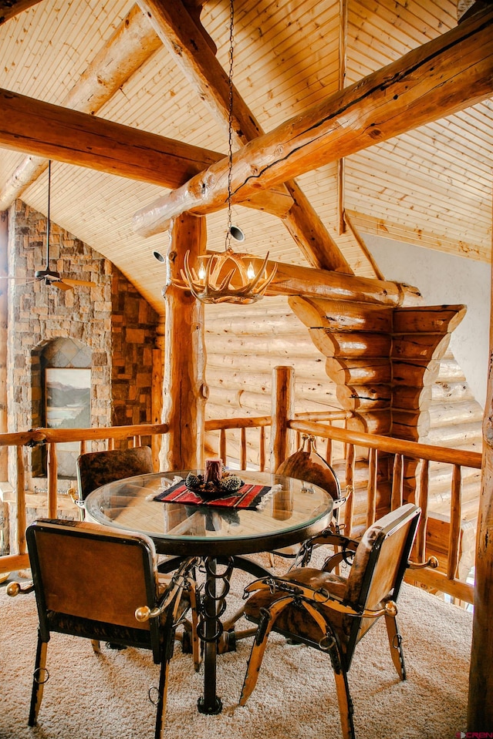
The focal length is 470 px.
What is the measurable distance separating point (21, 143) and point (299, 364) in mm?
3968

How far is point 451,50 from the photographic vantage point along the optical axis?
197cm

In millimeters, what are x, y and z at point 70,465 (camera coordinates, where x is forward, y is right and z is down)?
(8715, -3285, 1801)

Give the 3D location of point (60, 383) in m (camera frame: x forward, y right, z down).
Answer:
(8.74, -3.48, 0.26)

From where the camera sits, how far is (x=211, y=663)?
1.89 meters

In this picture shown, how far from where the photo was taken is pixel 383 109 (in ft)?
7.58

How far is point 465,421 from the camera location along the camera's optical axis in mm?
6486

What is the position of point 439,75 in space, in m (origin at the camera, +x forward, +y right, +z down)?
(2.04, 0.84, -1.28)

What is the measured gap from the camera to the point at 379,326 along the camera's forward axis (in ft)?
17.2

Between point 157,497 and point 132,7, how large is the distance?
4165mm

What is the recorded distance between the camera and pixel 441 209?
17.2 feet

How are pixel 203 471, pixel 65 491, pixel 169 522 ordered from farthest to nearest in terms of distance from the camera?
pixel 65 491
pixel 203 471
pixel 169 522

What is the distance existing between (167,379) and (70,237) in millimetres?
5550

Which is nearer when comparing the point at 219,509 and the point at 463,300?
the point at 219,509

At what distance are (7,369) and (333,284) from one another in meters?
6.84

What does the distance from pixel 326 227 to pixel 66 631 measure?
4.27m

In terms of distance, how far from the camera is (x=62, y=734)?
174 cm

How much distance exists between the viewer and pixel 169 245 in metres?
4.09

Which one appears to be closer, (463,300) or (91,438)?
(91,438)

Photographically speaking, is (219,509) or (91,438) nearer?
(219,509)

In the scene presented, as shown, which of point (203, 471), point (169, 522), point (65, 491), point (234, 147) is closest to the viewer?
point (169, 522)

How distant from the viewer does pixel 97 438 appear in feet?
9.95

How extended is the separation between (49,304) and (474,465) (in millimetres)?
7806
